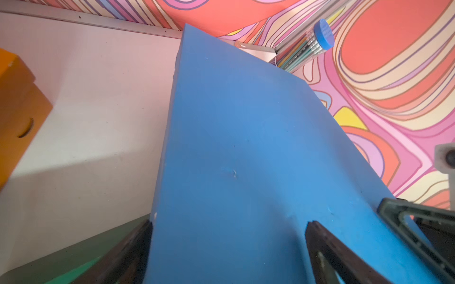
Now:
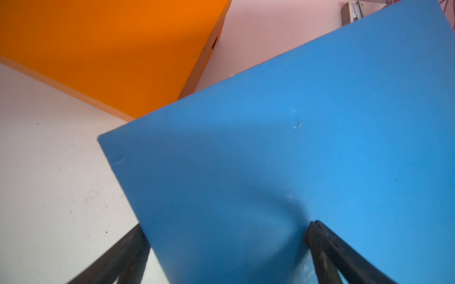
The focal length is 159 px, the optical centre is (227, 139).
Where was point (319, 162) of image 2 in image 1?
out of view
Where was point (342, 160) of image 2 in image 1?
out of view
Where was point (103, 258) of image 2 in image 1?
on the gripper
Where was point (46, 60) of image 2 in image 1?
out of view
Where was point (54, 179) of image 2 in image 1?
out of view
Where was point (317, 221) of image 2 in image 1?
moved
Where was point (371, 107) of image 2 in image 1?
out of view
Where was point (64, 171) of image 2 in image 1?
out of view
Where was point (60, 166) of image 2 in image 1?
out of view
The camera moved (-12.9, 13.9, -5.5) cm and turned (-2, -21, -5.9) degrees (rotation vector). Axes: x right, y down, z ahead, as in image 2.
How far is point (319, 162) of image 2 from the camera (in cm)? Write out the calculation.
Same point in image 1: out of view, so can't triangulate
Estimated depth ≈ 10.1 cm
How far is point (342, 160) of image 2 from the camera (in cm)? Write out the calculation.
Same point in image 1: out of view, so can't triangulate
Estimated depth ≈ 10.5 cm
